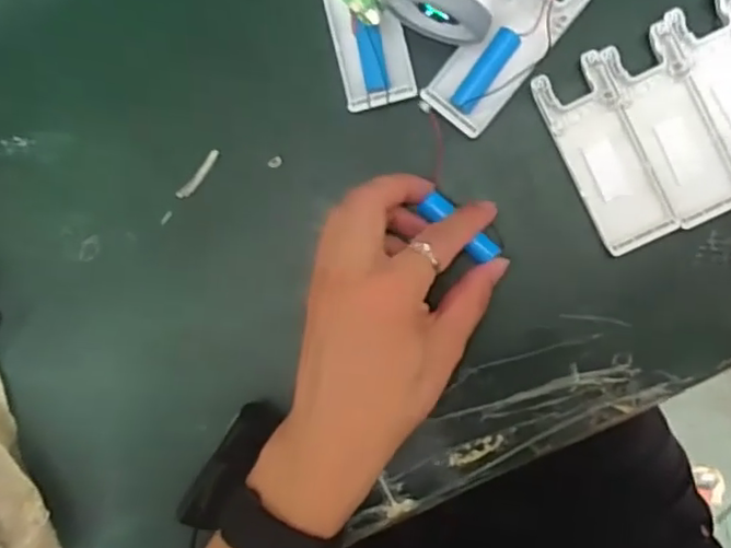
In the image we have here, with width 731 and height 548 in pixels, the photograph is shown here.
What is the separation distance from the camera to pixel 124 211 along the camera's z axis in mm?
417

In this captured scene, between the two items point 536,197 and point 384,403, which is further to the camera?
point 536,197

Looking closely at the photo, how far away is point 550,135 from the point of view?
0.370 metres

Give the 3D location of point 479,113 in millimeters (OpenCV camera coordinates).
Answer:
(63, -88, 374)

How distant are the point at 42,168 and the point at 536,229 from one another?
0.293m

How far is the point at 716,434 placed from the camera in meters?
1.126

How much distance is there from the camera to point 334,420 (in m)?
0.322

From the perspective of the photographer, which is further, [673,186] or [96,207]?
[96,207]

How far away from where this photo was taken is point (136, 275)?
16.65 inches

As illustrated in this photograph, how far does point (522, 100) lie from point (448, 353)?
145 mm

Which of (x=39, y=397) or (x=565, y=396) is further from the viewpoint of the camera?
(x=39, y=397)

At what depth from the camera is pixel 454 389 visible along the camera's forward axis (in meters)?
0.388

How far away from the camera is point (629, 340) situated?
1.220 ft

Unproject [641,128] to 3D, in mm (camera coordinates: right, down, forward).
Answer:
(150, -79, 364)

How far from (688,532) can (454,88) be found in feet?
1.202

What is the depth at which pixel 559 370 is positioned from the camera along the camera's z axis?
382 mm

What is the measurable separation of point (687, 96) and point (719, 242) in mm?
80

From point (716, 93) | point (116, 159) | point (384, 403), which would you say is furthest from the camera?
point (116, 159)

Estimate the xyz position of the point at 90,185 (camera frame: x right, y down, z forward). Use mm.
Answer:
(-163, -53, 420)

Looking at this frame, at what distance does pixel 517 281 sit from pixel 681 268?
89 millimetres

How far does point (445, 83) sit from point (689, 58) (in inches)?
5.14

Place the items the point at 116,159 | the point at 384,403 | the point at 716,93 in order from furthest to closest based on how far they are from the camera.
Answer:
the point at 116,159 > the point at 716,93 > the point at 384,403

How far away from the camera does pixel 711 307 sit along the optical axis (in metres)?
0.366
